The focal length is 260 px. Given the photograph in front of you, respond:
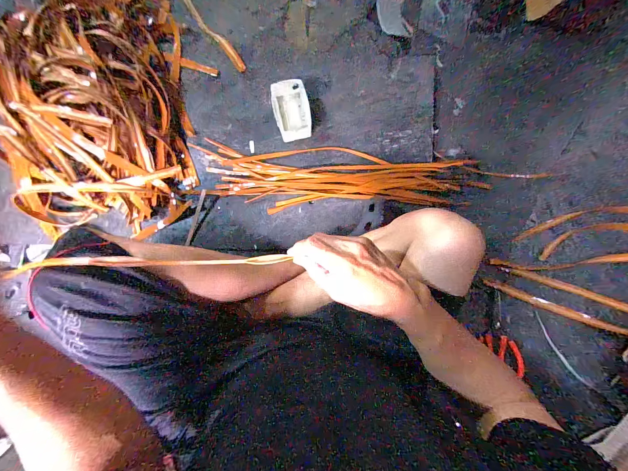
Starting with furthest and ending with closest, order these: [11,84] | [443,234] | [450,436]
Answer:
[11,84] > [443,234] > [450,436]

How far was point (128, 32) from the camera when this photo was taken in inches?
20.77

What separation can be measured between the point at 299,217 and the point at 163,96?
1.166 ft

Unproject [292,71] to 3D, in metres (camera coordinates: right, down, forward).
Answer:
(-0.046, -0.350, 0.564)

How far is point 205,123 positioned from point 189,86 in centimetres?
8.2

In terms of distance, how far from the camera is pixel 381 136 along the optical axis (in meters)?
0.56

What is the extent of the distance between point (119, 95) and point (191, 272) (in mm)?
345

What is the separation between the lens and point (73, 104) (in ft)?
1.48

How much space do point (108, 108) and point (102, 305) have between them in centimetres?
33.8

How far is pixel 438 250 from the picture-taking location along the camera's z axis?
0.36 m

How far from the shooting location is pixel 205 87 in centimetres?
55.2

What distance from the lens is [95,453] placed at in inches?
9.85

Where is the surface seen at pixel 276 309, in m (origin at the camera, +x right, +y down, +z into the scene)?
(-0.064, 0.124, 0.446)

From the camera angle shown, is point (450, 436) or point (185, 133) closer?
point (450, 436)

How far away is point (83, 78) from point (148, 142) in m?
0.14

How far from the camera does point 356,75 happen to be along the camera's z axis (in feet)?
1.83

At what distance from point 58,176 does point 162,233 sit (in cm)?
19.8

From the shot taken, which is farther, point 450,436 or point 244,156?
point 244,156

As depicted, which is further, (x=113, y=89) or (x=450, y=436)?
(x=113, y=89)

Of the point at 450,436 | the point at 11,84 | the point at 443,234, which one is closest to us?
the point at 450,436

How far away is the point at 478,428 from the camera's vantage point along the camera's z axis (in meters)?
0.28

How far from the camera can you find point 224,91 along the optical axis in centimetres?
55.8

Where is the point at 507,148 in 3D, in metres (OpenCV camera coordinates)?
(0.370, -0.166, 0.505)
